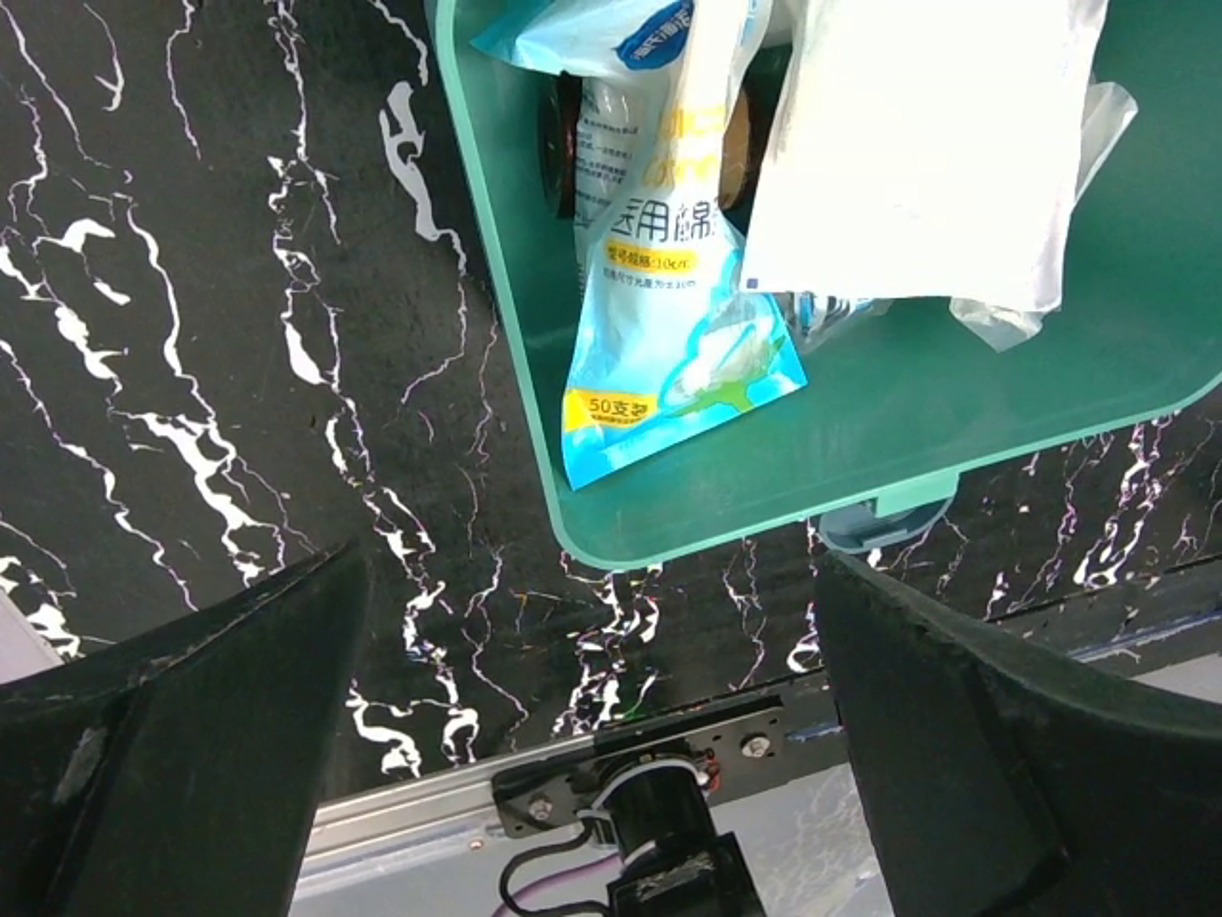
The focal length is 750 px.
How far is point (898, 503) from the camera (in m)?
0.225
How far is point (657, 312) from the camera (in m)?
0.205
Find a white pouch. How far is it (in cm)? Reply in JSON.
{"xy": [919, 176], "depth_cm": 20.0}
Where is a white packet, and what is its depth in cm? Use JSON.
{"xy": [1110, 113], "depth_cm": 19.5}
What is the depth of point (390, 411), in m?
0.306
